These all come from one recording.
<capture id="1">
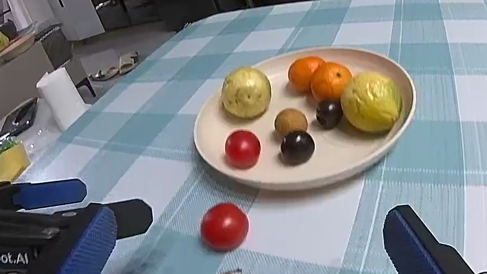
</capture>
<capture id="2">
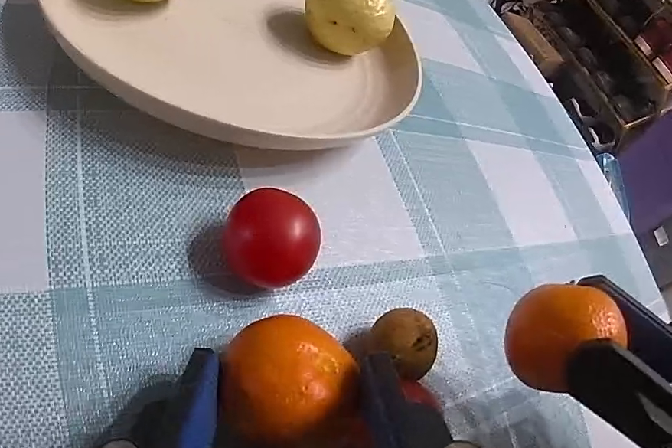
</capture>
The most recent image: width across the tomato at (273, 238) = 0.036 metres
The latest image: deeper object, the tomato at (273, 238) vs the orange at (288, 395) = the tomato
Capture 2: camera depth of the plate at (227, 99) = 0.226 metres
